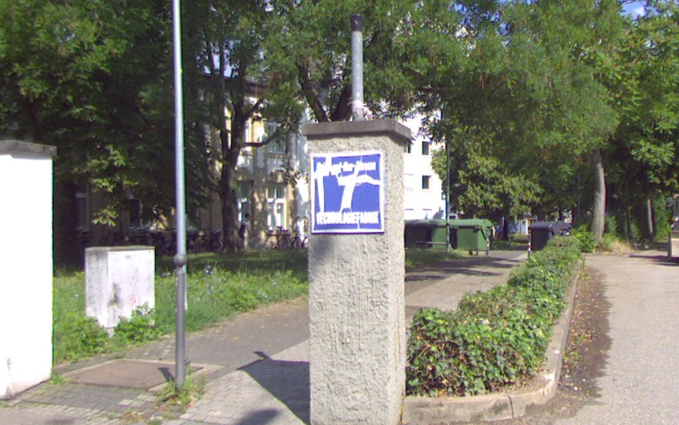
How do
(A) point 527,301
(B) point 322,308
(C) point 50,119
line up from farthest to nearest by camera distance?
(C) point 50,119 → (A) point 527,301 → (B) point 322,308

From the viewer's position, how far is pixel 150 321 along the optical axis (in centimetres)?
802

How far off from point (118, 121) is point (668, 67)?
21590 mm

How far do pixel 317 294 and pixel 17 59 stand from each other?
1259 cm

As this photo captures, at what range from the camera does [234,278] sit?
983cm

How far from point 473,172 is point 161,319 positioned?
38991 millimetres

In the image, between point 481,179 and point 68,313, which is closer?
point 68,313

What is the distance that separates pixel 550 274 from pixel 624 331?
2334 mm

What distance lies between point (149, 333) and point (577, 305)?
636cm

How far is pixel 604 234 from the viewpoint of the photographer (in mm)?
30198

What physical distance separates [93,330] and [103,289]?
0.48m

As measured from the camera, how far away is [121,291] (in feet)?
24.9

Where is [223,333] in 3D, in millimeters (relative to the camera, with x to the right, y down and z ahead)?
(-1315, 1317, 7863)

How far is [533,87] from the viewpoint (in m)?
13.8

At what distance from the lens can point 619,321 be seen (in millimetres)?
9011

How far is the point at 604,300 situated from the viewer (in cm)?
1142

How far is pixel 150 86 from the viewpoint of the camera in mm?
12620

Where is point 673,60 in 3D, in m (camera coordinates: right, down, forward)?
(12.97, -5.68, 26.89)

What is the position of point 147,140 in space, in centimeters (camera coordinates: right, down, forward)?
(-391, -142, 1423)

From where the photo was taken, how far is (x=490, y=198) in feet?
146

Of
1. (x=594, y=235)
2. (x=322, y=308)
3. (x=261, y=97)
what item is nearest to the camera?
(x=322, y=308)

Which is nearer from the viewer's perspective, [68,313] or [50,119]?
[68,313]

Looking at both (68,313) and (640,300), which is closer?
(68,313)
